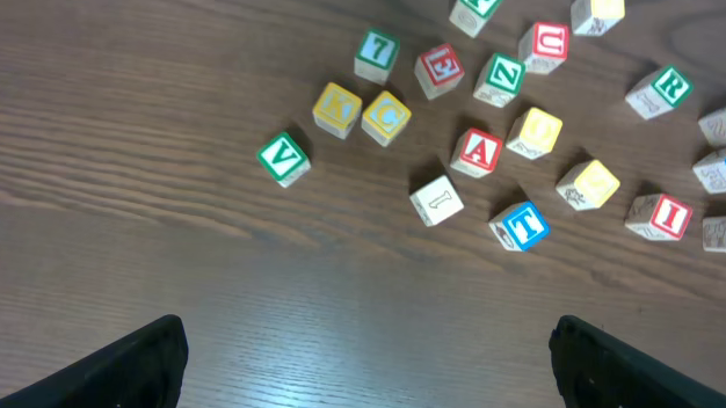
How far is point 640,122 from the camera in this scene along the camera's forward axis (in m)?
0.346

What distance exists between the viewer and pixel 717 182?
0.329 meters

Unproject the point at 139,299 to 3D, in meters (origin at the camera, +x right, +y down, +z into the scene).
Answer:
(-0.184, 0.079, 0.309)

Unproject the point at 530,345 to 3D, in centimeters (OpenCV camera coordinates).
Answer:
(14.4, 12.2, 32.1)

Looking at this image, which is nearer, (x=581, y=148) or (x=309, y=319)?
(x=309, y=319)

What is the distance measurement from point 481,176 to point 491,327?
13.1cm

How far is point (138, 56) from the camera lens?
32.9 centimetres

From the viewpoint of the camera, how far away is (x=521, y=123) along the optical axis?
31.9 cm

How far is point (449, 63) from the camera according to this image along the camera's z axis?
1.019 feet

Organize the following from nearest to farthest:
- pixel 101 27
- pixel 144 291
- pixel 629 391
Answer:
pixel 629 391, pixel 144 291, pixel 101 27

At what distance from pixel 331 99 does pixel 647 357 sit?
27.0 centimetres

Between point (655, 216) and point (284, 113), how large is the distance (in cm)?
32.4

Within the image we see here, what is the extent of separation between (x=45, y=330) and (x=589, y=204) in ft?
1.499

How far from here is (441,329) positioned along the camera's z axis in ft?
1.046

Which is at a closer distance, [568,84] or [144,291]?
[144,291]

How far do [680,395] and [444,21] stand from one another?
1.151 feet

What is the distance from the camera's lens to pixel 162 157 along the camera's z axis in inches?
12.65

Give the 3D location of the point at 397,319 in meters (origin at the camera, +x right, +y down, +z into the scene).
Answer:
(0.029, 0.097, 0.318)

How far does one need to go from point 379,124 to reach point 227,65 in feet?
0.485

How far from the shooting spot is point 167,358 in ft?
0.289

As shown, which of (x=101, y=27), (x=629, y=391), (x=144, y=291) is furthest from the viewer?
(x=101, y=27)

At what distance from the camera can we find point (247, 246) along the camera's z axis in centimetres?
31.7

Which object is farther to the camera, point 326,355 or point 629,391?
point 326,355
